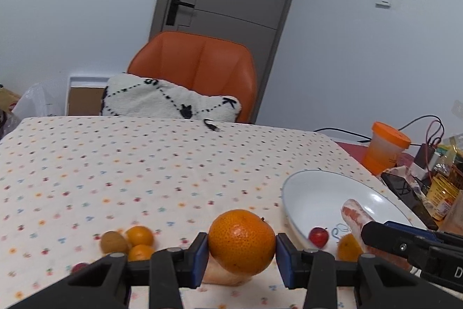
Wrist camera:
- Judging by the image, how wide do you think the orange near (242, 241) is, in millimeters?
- 39 millimeters.
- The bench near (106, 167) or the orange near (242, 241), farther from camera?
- The bench.
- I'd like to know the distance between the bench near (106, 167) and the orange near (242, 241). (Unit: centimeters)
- 26.4 centimeters.
